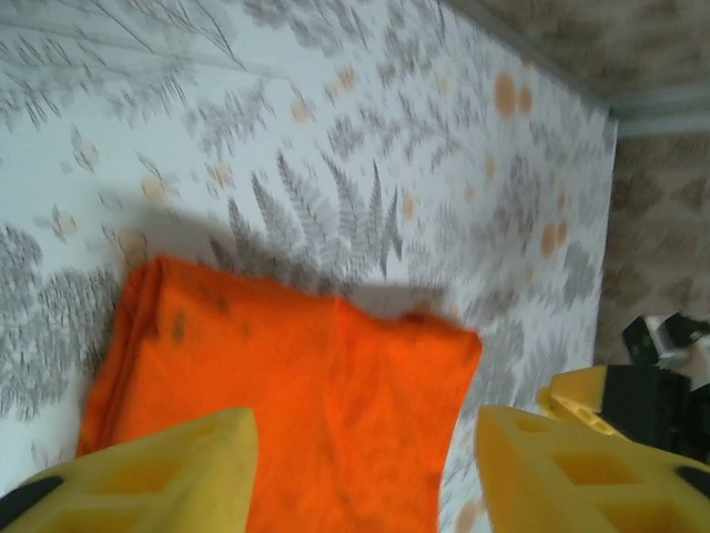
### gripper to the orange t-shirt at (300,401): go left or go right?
Relative to the end effector, the orange t-shirt at (300,401) falls on the left.

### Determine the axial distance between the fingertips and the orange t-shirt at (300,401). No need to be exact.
The approach-axis offset between the TCP and the orange t-shirt at (300,401) is 4 inches.

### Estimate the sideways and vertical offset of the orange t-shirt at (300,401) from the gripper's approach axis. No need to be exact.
The in-plane displacement from the gripper axis to the orange t-shirt at (300,401) amounts to 1 inch to the left and 3 inches down.

